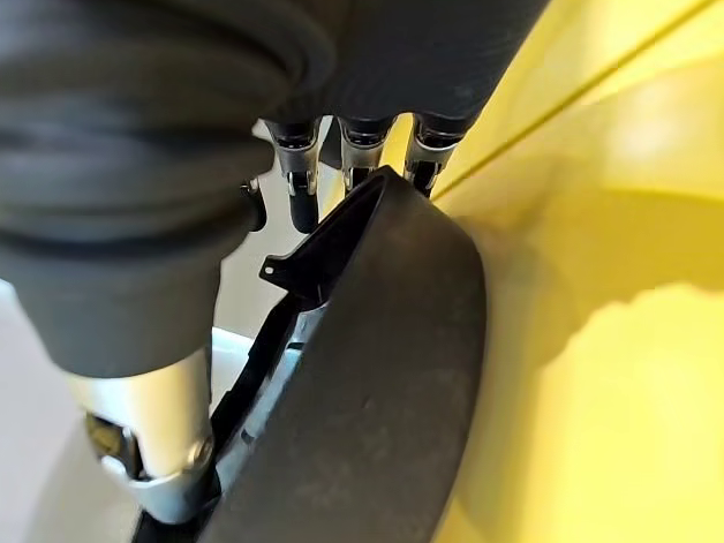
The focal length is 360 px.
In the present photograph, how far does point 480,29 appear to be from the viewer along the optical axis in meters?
0.064

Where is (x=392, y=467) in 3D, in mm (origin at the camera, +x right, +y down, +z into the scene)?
(7, 46, 84)

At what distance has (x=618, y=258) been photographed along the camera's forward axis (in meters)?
0.082

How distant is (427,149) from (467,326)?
5.6 cm

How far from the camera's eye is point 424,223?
0.370 feet

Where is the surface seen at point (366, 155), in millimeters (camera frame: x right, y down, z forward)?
(1, -42, 134)

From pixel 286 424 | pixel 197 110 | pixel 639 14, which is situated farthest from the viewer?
pixel 639 14

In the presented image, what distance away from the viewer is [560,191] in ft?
0.346

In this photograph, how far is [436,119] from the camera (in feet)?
0.323

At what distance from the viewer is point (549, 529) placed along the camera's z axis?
0.076 metres

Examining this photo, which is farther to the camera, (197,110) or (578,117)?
(578,117)

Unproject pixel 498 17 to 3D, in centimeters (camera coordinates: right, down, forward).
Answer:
(2.2, -4.1, 6.3)

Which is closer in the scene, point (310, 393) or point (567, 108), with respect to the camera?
point (310, 393)

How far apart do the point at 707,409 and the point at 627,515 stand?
2.3cm

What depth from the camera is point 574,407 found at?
0.262 ft

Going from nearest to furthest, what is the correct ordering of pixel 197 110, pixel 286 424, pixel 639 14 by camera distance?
pixel 197 110
pixel 286 424
pixel 639 14

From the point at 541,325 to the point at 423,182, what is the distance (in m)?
0.070

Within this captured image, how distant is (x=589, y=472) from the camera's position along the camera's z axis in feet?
0.238

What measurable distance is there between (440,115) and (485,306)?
59 mm

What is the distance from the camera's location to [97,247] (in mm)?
48

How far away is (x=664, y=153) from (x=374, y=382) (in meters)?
0.078

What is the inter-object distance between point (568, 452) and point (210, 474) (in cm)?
8.2
